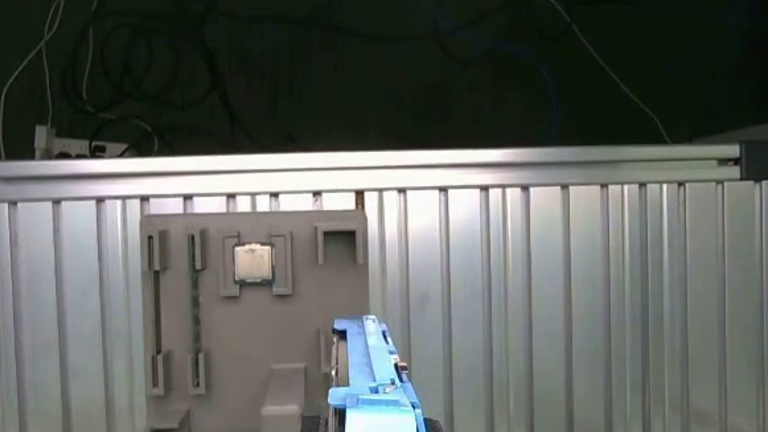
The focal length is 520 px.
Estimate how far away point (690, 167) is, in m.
0.512
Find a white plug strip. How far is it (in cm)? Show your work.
Location: (49, 147)
Edges: (35, 142), (120, 142)
Span in the image = 120 - 35 = 85 px
Actual span ~ 19.5 cm
Distance = focal length * actual span / span in the image = 520 * 19.5 / 85 = 119.3 cm
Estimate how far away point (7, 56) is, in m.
1.279
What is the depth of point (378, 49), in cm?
132.1
